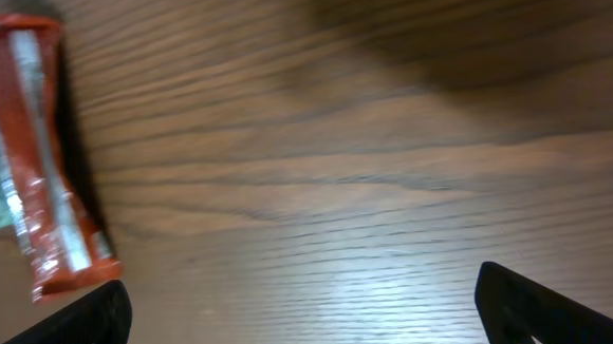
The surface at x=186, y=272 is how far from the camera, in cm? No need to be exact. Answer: 21 cm, roughly.
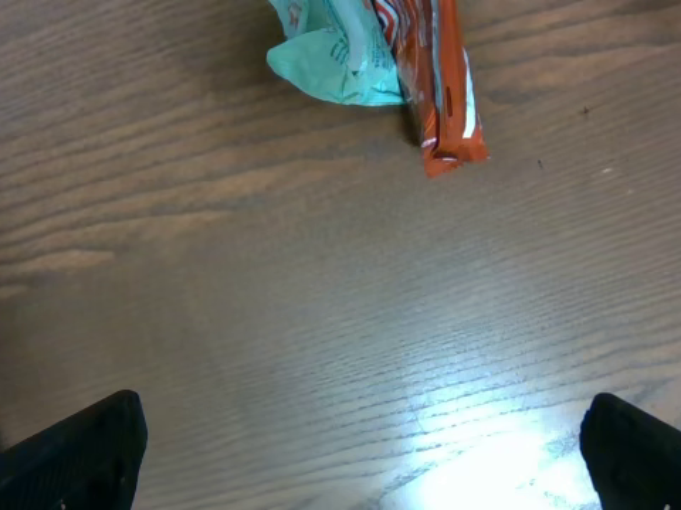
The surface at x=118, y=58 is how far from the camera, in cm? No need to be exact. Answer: 28 cm, roughly.
